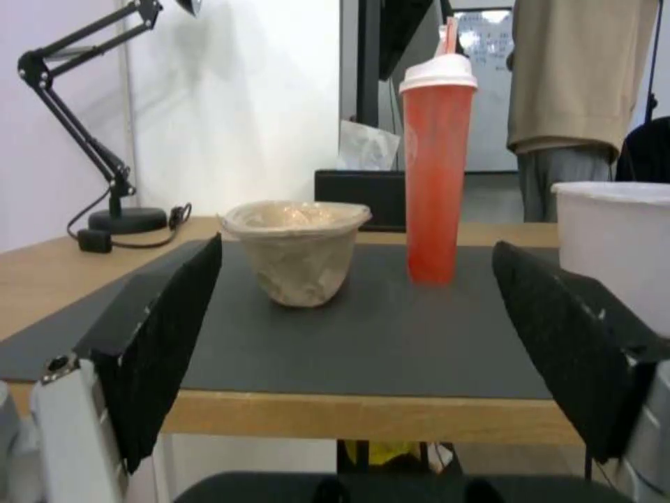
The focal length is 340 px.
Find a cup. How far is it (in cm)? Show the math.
Pixel: (436, 168)
Endpoints: (404, 146), (466, 153)
Apparent size = √((466 - 404)² + (153 - 146)²) = 62 px
Actual size ≈ 7.0 cm
Depth = focal length · actual size / apparent size = 340 · 7.0 / 62 = 38.4 cm
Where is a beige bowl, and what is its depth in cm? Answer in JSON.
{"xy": [297, 251], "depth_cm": 29.8}
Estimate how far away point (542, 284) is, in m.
0.10
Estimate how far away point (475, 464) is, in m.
1.28
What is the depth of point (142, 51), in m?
0.83
